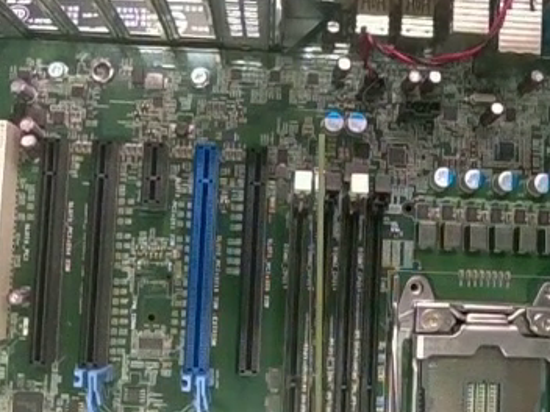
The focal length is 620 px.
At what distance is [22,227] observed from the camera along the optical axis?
252 millimetres

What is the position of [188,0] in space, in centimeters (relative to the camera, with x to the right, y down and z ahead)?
(-3.0, -7.2, 21.9)

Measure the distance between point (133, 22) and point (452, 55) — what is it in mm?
129

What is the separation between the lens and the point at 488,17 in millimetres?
236

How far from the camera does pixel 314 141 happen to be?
25.9 centimetres

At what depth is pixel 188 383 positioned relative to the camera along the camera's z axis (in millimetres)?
237

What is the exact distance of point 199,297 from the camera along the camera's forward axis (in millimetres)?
247

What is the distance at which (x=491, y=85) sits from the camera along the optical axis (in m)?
0.262

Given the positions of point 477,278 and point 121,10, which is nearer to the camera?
point 121,10

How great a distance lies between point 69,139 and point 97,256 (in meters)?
0.050

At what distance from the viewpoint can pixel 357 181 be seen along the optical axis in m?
0.238

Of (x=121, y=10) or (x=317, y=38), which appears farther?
(x=317, y=38)

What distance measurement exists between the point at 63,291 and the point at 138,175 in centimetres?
5.6

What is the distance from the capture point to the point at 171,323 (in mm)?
250

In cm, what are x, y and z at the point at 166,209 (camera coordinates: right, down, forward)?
(-4.5, 0.2, 25.4)

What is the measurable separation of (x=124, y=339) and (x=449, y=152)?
0.155 m

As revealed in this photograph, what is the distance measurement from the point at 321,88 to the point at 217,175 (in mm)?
57

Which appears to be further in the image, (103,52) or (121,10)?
(103,52)

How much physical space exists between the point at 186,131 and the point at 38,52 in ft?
0.233

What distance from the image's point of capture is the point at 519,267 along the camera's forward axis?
25.4 centimetres

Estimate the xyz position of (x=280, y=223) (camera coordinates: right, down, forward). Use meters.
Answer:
(0.002, 0.008, 0.255)
